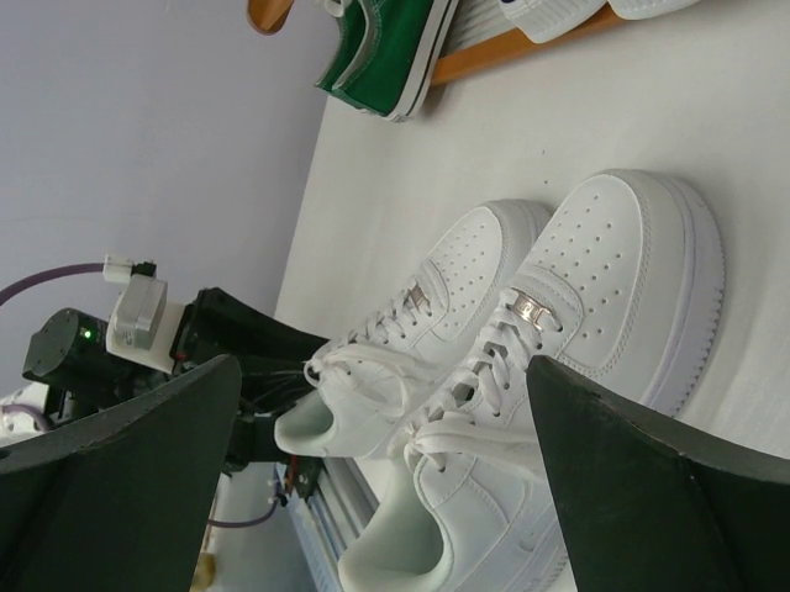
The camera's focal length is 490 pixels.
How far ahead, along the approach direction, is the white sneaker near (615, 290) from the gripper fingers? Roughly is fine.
~0.07 meters.

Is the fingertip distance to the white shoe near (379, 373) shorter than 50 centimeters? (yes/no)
Yes.

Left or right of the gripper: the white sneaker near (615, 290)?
Right.

